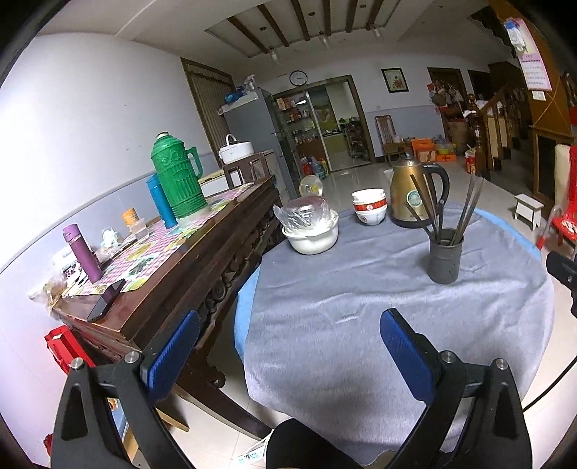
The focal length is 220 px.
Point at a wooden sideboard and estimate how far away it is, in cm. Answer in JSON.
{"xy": [173, 259], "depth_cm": 45.2}
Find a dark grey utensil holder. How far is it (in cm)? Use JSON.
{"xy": [445, 255], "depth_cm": 36.5}
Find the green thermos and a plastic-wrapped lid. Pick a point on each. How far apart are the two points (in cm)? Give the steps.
Green thermos: pixel (177, 180), depth ≈ 63.2 cm
Plastic-wrapped lid: pixel (310, 230), depth ≈ 63.4 cm
Offset across the image ≈ 45.7 cm
Depth offset = 63.4 - 63.2 = 0.2 cm
Distance = √(offset across the image² + depth offset²) = √(45.7² + 0.2²) = 45.7 cm
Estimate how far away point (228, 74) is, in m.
3.093
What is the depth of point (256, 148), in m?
2.874
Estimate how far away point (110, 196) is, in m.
1.104
